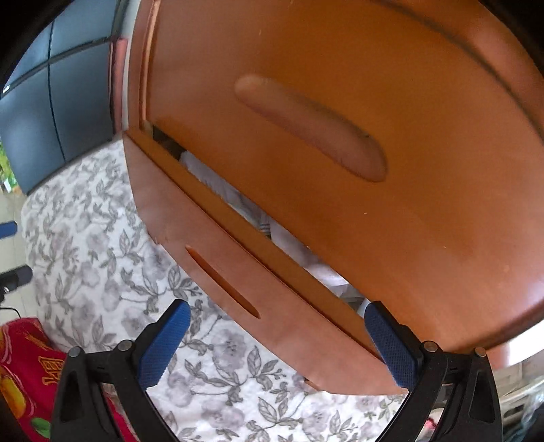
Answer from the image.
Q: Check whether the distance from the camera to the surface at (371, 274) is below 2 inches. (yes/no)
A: no
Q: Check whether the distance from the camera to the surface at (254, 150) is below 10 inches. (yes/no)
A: yes
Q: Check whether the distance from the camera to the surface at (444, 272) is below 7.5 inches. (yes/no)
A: yes
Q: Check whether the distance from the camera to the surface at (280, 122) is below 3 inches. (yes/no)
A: no
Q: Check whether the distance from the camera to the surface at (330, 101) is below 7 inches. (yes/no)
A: yes
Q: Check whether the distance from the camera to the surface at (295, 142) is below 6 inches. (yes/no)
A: yes
